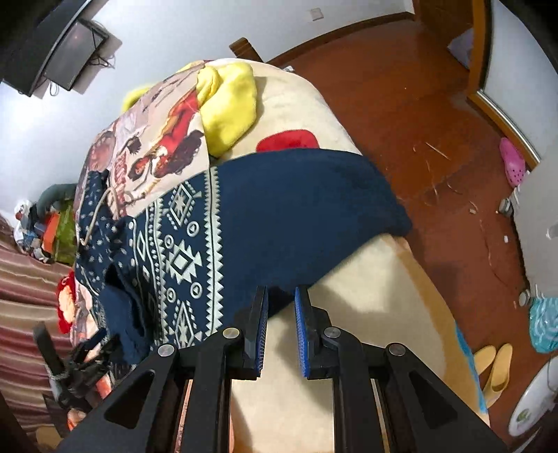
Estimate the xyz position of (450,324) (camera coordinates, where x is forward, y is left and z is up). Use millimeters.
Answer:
(108, -121, -64)

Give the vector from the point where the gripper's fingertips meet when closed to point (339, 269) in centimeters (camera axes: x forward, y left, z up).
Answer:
(0.5, -3.7, 1.4)

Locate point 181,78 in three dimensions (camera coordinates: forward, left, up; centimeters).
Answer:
(35.1, 22.5, 35.3)

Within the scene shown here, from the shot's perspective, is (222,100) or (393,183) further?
(393,183)

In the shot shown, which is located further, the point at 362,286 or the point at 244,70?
the point at 244,70

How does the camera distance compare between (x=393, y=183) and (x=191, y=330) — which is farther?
(x=393, y=183)

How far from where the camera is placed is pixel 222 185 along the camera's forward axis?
173 millimetres

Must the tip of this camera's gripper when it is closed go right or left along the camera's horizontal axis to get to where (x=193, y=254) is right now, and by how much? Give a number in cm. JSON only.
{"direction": "left", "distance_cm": 6.7}

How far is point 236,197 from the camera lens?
0.537 feet

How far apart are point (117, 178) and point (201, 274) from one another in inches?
12.55

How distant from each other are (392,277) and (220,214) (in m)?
0.132

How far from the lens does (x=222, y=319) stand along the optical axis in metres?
0.131

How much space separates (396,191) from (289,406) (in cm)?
70.4

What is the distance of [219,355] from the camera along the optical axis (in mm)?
61

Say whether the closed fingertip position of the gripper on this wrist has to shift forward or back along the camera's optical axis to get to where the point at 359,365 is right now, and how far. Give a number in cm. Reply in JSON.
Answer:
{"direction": "back", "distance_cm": 7.3}

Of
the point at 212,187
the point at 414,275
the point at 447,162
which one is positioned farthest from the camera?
the point at 447,162

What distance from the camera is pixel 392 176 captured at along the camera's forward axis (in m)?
0.652

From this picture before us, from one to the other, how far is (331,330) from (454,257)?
26.93 inches

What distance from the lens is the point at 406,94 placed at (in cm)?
70.2

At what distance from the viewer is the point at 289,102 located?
292 mm

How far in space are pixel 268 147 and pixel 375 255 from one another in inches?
7.94

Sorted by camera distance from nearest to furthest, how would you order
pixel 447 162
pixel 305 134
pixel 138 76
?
pixel 305 134
pixel 447 162
pixel 138 76

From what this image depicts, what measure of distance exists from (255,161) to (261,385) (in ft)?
0.583

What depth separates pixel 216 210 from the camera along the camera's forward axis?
16.1cm

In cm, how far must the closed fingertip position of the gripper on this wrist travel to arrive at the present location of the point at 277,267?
1.8

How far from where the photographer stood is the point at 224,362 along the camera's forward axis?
0.193 feet

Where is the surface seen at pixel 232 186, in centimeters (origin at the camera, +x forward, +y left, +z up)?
(17.1, 3.9, 4.0)
